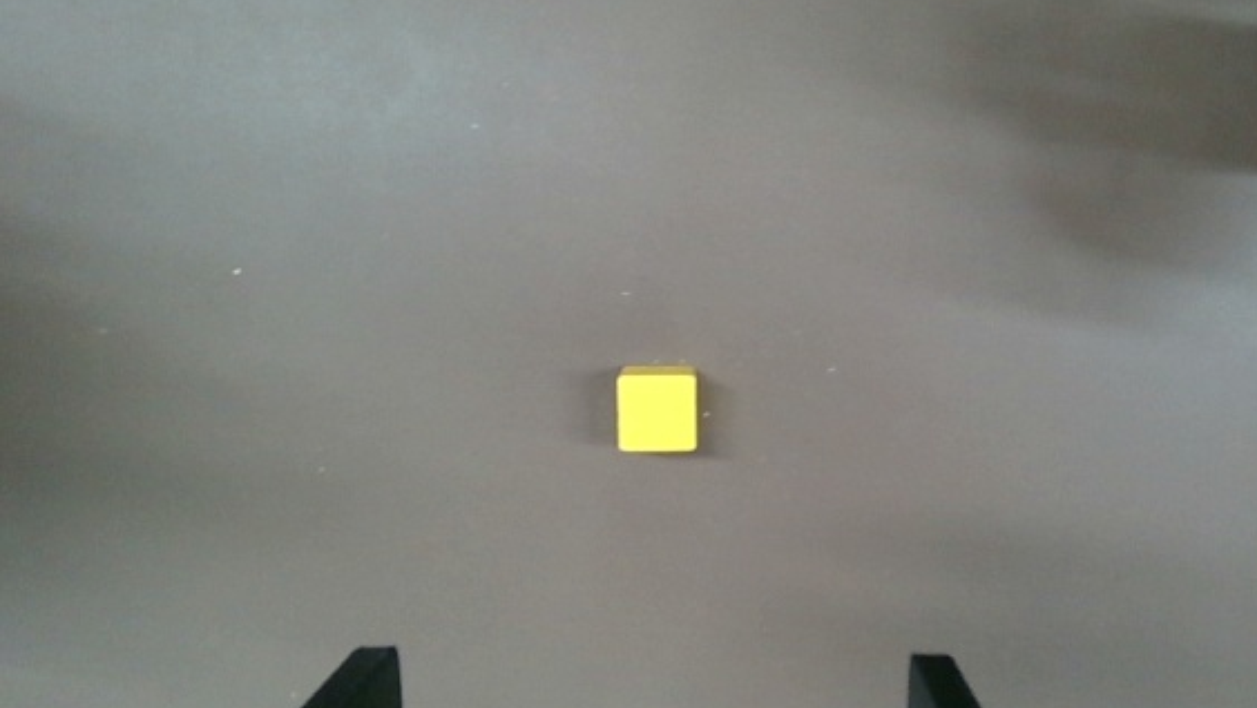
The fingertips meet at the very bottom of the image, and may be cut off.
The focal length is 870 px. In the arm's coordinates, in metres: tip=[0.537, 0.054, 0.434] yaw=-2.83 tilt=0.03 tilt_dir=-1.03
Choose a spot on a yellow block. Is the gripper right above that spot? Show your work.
Yellow block: pixel (657, 396)
Going straight down, the gripper lands at: (701, 399)
Offset right in the picture ≈ -0.028 m
Offset up in the picture ≈ 0.002 m
Picture right, in the arm's axes = (cos(yaw), sin(yaw)) = (cos(-2.83), sin(-2.83)) = (-0.952, -0.307)
Picture up, in the arm's axes = (-sin(yaw), cos(yaw)) = (0.307, -0.952)
Move = offset right × picture right + offset up × picture up = -0.028 × (-0.952, -0.307) + 0.002 × (0.307, -0.952) = (0.027, 0.007) m
Goal = tip + move = (0.537, 0.054) + (0.027, 0.007) = (0.564, 0.061) m
Distance to move = √(0.027² + 0.007²) = 0.028 m
Lined up (within 0.02 m)? 0.028 ≥ 0.02, so no
